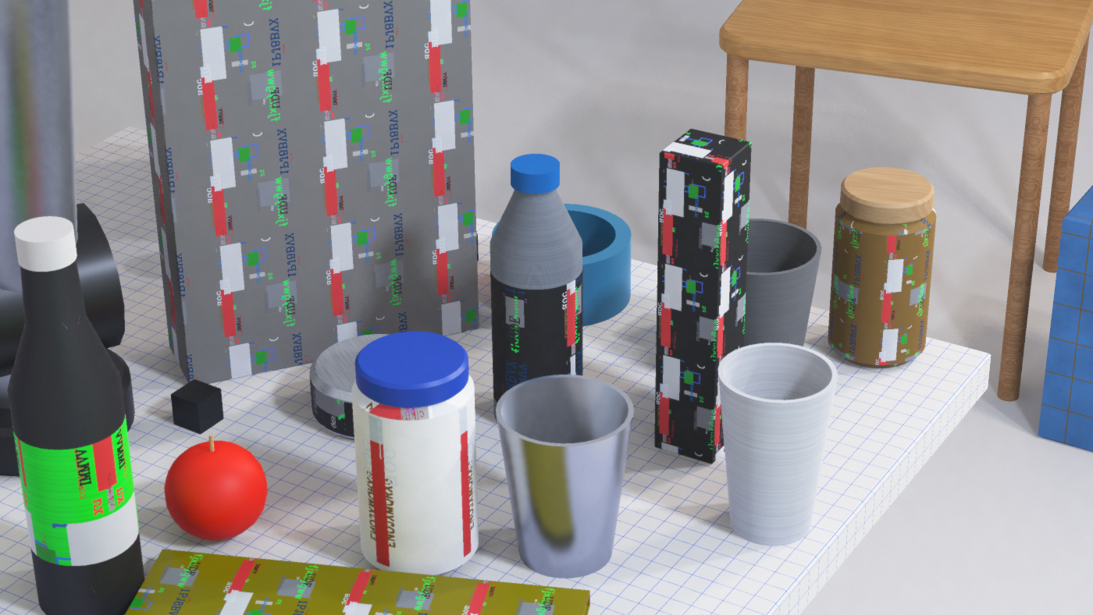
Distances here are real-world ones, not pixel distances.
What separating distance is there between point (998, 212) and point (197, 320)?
2134 mm

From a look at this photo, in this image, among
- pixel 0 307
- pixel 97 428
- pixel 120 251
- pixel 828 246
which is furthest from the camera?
pixel 828 246

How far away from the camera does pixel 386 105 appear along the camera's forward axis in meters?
1.408

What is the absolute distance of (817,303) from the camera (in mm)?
3098

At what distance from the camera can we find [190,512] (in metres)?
1.263

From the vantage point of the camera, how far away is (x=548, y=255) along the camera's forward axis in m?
1.332

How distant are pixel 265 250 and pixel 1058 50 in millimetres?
1544

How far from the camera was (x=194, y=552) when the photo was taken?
4.141 ft

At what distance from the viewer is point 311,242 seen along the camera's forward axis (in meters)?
1.432

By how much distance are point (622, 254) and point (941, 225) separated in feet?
6.175

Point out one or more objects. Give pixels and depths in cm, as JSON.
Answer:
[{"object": "cube", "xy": [197, 407], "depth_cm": 138.6}]

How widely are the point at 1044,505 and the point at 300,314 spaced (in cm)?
143.8

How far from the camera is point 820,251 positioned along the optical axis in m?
1.385

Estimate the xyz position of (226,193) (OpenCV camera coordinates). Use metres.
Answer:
(-0.203, -0.073, 1.393)

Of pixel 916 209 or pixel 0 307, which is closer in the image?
pixel 0 307

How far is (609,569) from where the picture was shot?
1.263m

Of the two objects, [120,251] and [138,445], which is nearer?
[138,445]

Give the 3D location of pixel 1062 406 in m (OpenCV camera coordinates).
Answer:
(0.645, 0.123, 2.742)
